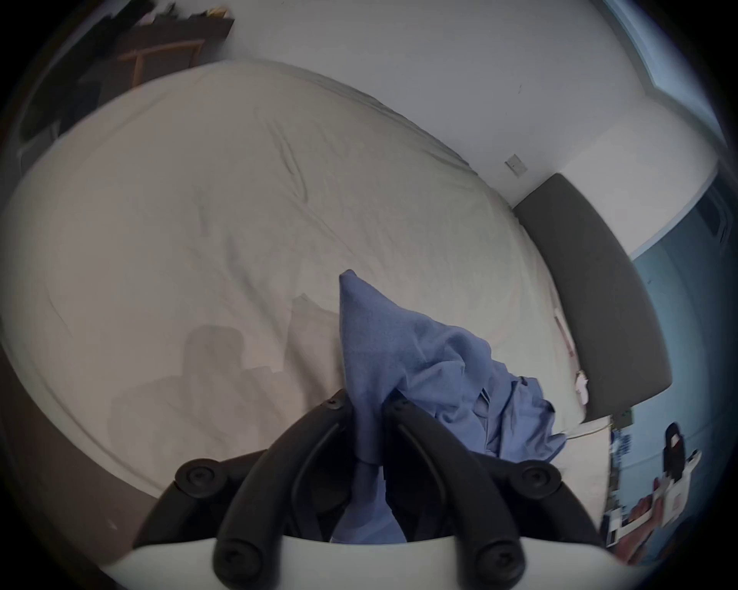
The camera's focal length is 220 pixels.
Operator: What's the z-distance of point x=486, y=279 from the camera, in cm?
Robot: The camera is 44.2cm from point x=486, y=279.
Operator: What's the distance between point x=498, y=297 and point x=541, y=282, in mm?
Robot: roughly 588mm
